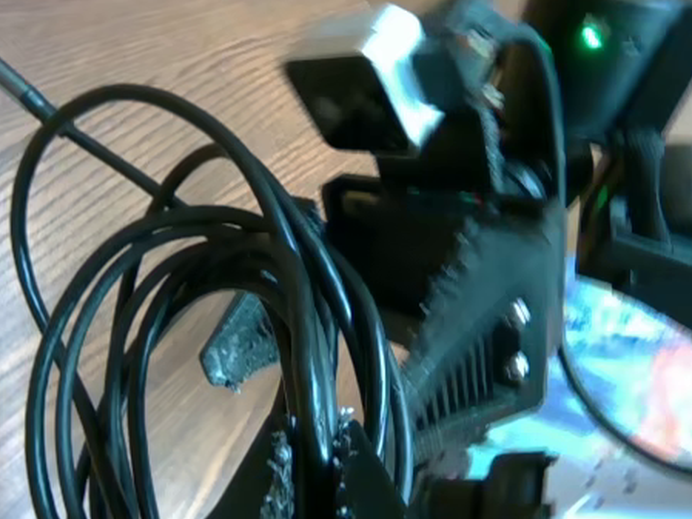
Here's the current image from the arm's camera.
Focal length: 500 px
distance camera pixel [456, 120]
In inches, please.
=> About 6.8 inches from the camera.
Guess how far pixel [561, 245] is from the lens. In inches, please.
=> About 6.3 inches.
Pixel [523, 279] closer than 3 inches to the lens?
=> no
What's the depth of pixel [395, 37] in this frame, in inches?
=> Depth: 5.8 inches.
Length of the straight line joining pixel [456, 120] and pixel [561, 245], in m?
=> 0.054 meters or so.
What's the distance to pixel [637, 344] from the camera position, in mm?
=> About 966 millimeters.
